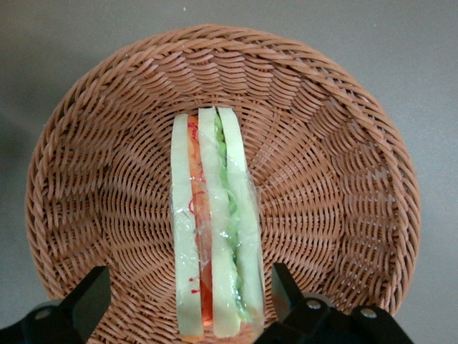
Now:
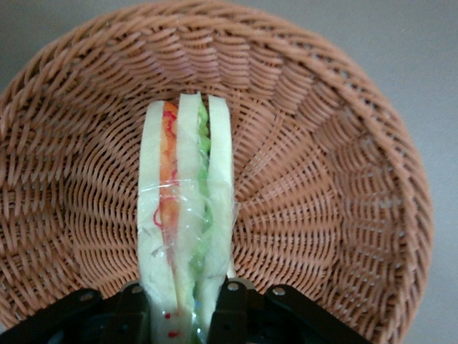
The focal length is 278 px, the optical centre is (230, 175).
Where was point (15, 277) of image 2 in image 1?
[68, 277]
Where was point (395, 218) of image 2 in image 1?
[387, 187]
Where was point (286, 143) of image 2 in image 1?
[285, 135]
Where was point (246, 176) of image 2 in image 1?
[254, 167]
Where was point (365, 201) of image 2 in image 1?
[360, 176]
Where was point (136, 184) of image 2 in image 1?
[161, 186]
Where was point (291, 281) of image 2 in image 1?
[305, 256]
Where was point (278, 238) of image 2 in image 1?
[289, 218]
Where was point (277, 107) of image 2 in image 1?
[273, 104]
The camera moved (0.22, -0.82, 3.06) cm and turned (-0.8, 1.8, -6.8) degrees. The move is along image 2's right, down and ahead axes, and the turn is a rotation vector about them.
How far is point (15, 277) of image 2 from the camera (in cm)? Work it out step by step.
Match in image 1: (68, 277)
Lens distortion: small
With the camera's turn undone = (68, 277) rotated by (0.8, -1.8, 6.8) degrees = (46, 254)
Shift in x = 46 − 15 = 31 px
Pixels from centre = 46 − 230 = -184 px
Depth = (focal length × move right − pixels from centre × move ahead) / shift = (278 × 0.22 − (-184) × 3.06) / 31 = (61.16 − (-563.04)) / 31 = 624.2 / 31 = 20.1 cm
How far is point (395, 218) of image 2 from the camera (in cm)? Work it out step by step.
Match in image 1: (387, 187)
Lens distortion: small
With the camera's turn undone = (387, 187) rotated by (0.8, -1.8, 6.8) degrees = (373, 201)
Shift in x = 373 − 395 = -22 px
Pixels from centre = 373 − 230 = 143 px
Depth = (focal length × move right − pixels from centre × move ahead) / shift = (278 × 0.22 − 143 × 3.06) / (-22) = (61.16 − 437.58) / (-22) = -376.42 / (-22) = 17.1 cm
